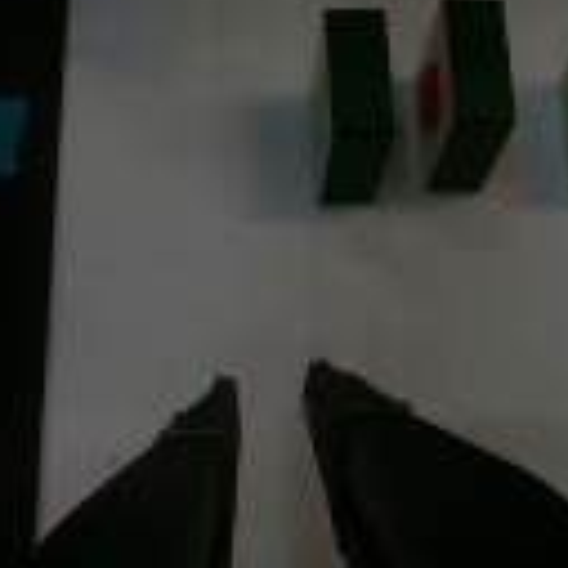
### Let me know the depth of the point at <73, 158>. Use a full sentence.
Measured from the camera, the point at <73, 158> is 9.6 inches away.

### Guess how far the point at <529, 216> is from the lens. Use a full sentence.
The scene depth at the point at <529, 216> is 9.8 inches.

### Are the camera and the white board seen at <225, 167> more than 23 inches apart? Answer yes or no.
no

